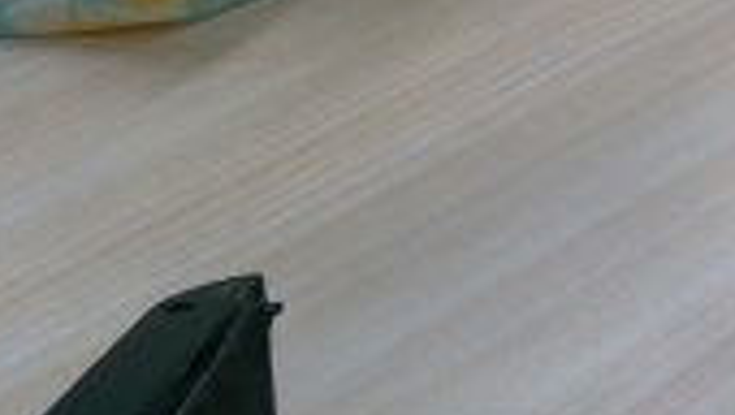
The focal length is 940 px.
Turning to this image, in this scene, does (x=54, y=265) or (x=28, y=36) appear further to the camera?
(x=28, y=36)

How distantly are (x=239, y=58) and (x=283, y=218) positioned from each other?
0.037 meters

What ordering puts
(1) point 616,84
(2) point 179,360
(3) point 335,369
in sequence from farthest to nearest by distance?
(1) point 616,84 > (3) point 335,369 > (2) point 179,360

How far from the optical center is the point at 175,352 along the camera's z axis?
0.083 meters

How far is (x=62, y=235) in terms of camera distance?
0.163 m

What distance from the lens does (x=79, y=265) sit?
0.522 ft

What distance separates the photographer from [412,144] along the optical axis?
0.164 meters

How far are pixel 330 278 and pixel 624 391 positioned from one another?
0.162 ft

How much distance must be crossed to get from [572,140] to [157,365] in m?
0.098

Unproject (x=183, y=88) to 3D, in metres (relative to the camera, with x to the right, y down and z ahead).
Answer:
(-0.032, -0.021, 0.177)

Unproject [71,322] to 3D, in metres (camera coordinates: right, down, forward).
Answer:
(-0.045, 0.018, 0.154)

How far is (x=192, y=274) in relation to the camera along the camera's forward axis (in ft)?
0.510

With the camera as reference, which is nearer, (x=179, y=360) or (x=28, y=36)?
(x=179, y=360)

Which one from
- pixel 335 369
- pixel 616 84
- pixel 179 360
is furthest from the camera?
pixel 616 84

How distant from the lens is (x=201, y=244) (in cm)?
15.9

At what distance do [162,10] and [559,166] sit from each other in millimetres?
77

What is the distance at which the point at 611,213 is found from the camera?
0.495 feet

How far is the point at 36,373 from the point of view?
0.150 metres

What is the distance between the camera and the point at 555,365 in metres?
0.138

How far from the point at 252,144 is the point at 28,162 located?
38mm

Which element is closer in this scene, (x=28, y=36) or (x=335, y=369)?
(x=335, y=369)

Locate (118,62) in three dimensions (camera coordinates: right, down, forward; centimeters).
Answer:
(-4.4, -2.6, 18.3)
